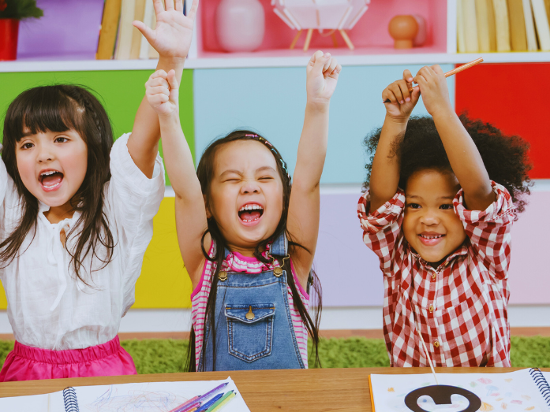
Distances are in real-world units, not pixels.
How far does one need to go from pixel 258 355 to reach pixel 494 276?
0.46 metres

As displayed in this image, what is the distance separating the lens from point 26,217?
137 cm

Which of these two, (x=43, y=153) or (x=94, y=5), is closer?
(x=43, y=153)

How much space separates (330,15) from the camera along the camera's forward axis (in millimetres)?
2514

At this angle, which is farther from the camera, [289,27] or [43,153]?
[289,27]

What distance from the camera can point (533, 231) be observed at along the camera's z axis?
2.49 metres

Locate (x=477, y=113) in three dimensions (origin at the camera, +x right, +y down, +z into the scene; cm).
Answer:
(63, -29, 240)

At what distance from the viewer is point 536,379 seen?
101cm

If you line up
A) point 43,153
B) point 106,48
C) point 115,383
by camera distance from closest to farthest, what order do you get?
point 115,383 < point 43,153 < point 106,48

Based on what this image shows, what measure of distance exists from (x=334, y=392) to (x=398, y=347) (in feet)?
1.63

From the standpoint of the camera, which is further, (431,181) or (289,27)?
(289,27)

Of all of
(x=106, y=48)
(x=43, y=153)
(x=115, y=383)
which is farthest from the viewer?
(x=106, y=48)

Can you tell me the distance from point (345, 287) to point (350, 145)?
48cm

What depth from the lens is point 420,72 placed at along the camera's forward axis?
4.23 ft

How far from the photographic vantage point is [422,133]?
143cm

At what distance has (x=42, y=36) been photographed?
2734mm

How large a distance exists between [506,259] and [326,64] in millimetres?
487

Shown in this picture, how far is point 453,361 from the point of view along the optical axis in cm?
139

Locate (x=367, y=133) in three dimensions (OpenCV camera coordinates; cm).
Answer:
(29, -23, 242)

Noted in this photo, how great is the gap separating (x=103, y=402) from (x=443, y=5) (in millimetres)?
1870

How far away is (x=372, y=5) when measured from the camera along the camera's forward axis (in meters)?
2.75

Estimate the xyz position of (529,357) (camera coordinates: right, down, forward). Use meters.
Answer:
(0.76, 0.45, 2.31)

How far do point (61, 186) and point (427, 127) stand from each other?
2.29 ft
